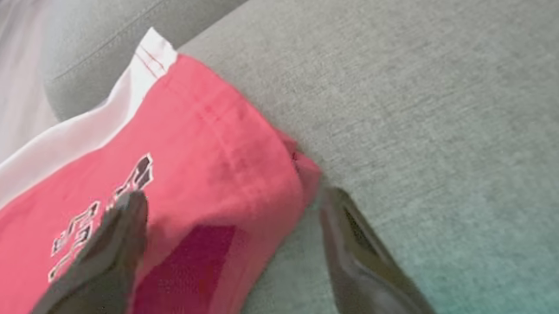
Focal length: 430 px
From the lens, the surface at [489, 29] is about 0.150m away.
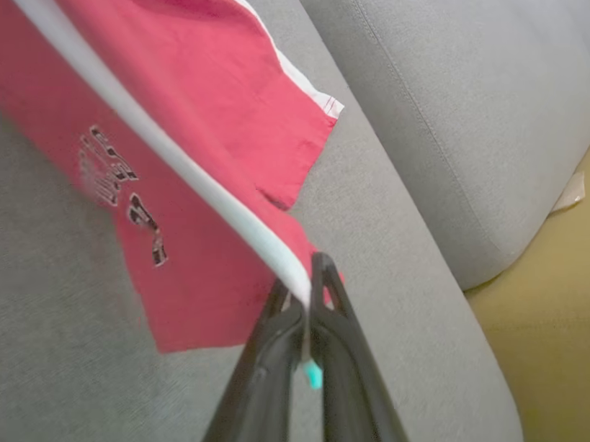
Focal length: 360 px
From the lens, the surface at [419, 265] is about 0.373m away.
